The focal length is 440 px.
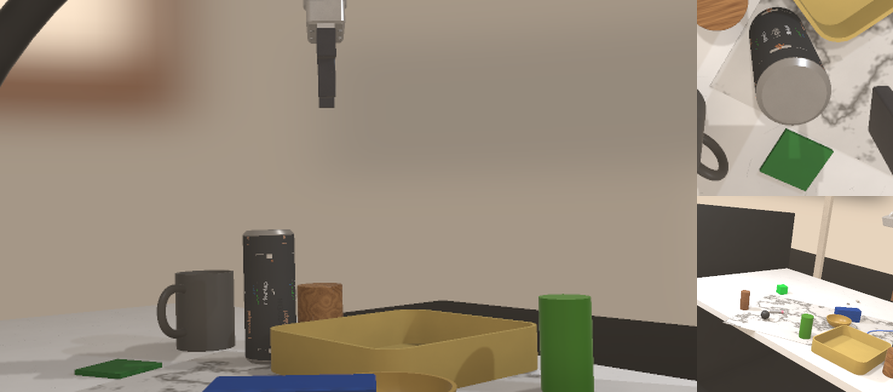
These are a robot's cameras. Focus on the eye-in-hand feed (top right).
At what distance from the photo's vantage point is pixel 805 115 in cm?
31.4

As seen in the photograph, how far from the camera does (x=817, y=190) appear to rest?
1.708 ft

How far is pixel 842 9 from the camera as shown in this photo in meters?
0.419

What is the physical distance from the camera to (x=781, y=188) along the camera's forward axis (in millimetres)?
513
